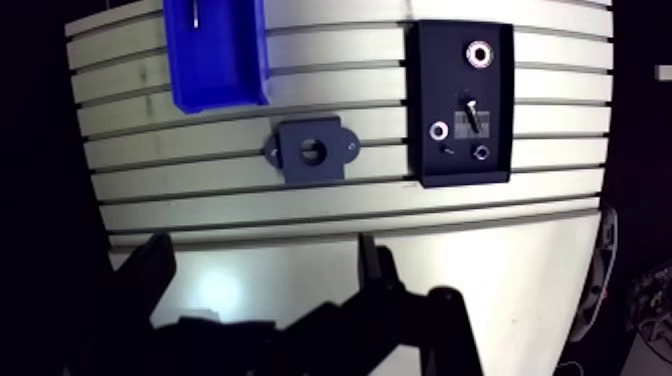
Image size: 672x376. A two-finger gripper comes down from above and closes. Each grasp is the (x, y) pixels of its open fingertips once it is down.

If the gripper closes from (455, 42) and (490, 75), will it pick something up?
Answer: Yes

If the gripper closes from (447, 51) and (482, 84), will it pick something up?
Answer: No

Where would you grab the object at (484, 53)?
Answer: [[477, 32], [477, 77]]

